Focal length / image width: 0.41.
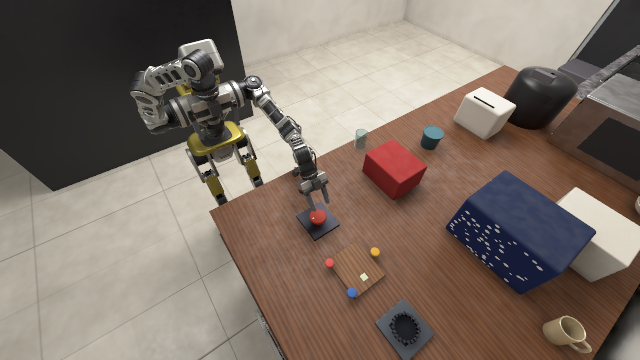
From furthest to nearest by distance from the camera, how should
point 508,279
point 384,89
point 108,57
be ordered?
point 384,89, point 108,57, point 508,279

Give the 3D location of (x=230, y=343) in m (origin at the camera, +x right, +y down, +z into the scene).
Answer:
(-0.534, 0.975, 1.618)

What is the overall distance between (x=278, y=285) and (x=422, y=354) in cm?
52.1

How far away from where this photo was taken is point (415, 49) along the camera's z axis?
4.08m

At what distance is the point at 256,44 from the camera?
11.548 feet

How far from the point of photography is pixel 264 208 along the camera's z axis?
1.19 metres

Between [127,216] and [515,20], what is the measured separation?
4836 mm

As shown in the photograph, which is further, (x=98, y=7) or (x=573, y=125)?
(x=98, y=7)

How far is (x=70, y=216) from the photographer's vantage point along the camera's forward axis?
2131mm

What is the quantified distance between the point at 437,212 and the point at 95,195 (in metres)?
2.62

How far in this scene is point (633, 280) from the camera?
1.03 meters

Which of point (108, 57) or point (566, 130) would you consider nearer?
point (566, 130)

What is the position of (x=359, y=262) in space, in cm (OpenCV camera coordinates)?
(15.1, 31.5, 103.5)

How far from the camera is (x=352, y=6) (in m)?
4.00

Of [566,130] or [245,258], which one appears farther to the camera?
[566,130]

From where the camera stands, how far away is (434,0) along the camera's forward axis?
4.20 m

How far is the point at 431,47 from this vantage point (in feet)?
13.56

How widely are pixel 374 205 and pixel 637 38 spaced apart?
3.75 m

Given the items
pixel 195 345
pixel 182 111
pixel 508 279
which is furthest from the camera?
pixel 195 345

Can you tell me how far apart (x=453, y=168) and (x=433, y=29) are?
4038mm

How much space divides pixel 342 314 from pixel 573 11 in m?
4.15

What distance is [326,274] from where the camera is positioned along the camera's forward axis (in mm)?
1015

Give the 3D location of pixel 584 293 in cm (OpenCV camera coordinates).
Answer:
(97.0, 41.6, 99.6)
